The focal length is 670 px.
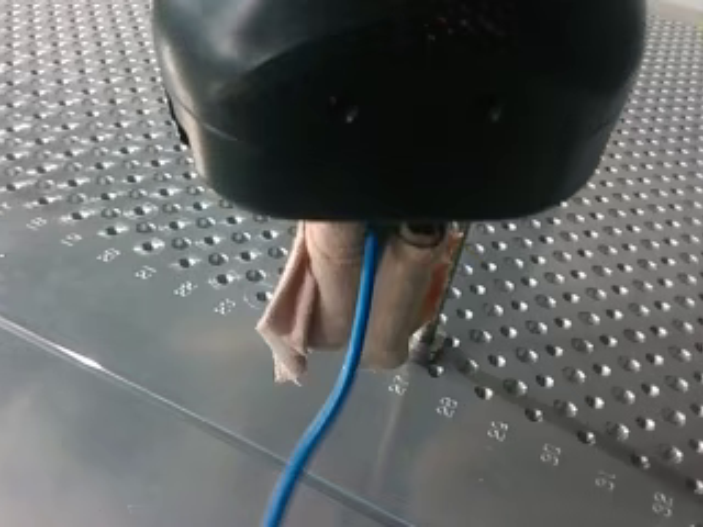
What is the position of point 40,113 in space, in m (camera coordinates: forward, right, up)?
(0.377, -0.177, 0.086)

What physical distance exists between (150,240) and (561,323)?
0.627 feet

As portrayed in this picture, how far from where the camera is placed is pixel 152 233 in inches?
12.11

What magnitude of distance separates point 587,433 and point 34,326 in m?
0.21

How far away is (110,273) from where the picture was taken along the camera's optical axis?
0.928ft

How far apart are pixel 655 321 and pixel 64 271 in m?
0.26

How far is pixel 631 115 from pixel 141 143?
0.34 m

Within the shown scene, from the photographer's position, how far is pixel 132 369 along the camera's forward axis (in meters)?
0.24

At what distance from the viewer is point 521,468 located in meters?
0.24

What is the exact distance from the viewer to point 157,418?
229 mm

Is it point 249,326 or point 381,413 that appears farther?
point 249,326

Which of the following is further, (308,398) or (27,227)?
(27,227)

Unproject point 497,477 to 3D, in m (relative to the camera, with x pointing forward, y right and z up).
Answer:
(0.233, 0.051, -0.075)

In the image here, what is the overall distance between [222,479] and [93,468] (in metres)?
0.04

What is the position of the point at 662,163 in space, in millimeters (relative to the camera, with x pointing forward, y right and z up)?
(441, 199, 64)

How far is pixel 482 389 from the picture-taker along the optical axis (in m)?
0.27

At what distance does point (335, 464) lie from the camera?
226mm

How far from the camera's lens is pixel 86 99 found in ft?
1.30

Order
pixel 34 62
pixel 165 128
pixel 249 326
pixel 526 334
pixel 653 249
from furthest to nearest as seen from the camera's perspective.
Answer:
pixel 34 62 → pixel 165 128 → pixel 653 249 → pixel 526 334 → pixel 249 326

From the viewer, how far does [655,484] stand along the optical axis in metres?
0.24

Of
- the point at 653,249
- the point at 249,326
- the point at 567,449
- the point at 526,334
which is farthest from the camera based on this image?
the point at 653,249
